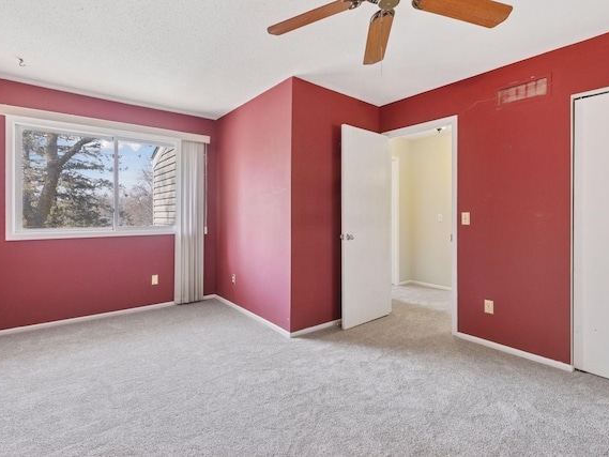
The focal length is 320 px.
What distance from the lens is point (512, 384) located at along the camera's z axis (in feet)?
7.10

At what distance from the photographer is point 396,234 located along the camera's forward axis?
5273 millimetres

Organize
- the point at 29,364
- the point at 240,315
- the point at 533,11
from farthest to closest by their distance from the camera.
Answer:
the point at 240,315
the point at 29,364
the point at 533,11

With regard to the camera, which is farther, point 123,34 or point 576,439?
point 123,34

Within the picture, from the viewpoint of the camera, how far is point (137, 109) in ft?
12.0

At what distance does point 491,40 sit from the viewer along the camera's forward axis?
7.60 ft

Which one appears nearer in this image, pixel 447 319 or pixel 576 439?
pixel 576 439

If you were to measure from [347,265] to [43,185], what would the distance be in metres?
3.18

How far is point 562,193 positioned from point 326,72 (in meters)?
2.08

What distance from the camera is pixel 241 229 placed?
12.4ft

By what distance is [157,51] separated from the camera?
2.47m

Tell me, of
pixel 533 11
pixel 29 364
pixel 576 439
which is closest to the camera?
pixel 576 439

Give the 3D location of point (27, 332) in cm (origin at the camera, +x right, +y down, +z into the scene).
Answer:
(-268, 100, 304)

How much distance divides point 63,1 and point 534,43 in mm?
3129

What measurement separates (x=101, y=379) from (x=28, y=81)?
112 inches

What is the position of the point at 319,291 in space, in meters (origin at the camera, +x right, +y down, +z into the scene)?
(0.15, 0.63, 3.18)

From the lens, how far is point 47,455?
1.47 metres

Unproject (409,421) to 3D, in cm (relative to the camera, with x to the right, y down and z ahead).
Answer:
(57, 105, 177)

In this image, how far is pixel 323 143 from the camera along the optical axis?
318 cm

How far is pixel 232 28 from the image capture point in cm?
215

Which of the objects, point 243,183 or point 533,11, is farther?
point 243,183

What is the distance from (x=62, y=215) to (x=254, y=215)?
199 centimetres

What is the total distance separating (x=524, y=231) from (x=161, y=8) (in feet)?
9.97
